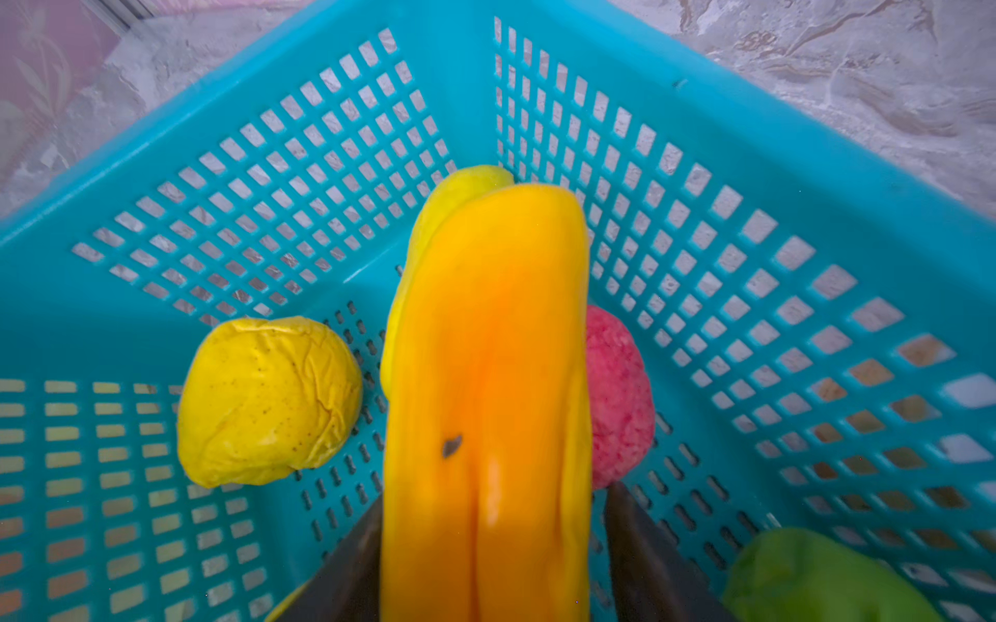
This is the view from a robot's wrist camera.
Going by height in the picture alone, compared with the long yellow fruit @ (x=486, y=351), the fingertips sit lower.
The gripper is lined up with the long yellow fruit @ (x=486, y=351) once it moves 0 cm left and 4 cm up.
